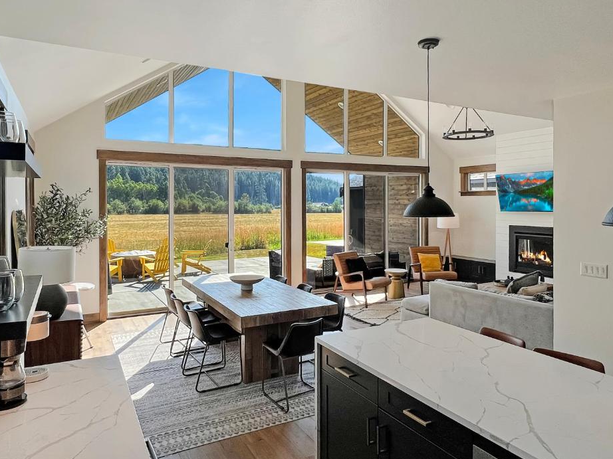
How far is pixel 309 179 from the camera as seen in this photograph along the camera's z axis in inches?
311

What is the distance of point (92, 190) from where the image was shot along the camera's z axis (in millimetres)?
6034

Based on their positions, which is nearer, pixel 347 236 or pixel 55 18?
pixel 55 18

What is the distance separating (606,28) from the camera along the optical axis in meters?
2.23

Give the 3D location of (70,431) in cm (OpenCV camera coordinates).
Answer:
(-74, 63, 135)

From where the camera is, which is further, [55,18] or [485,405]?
[55,18]

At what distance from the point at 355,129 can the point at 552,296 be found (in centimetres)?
509

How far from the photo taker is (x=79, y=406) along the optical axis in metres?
1.52

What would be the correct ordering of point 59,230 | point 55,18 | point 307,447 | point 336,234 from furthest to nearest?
1. point 336,234
2. point 59,230
3. point 307,447
4. point 55,18

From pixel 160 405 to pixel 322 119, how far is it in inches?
232

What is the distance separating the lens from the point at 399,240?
29.8 feet

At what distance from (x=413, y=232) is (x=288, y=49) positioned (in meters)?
7.18

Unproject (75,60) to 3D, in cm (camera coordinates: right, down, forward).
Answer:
(-198, -145, 369)

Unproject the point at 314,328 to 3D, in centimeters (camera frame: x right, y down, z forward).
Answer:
(7, 81, 359)

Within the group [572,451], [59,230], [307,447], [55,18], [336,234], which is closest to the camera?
[572,451]

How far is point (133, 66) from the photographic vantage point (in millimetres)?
5072

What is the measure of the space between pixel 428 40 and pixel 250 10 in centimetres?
99

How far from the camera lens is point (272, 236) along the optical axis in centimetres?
755

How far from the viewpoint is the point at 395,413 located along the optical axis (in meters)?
1.92

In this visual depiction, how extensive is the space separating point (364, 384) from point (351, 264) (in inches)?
215

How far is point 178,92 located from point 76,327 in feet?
14.2

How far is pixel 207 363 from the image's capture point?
4.45m
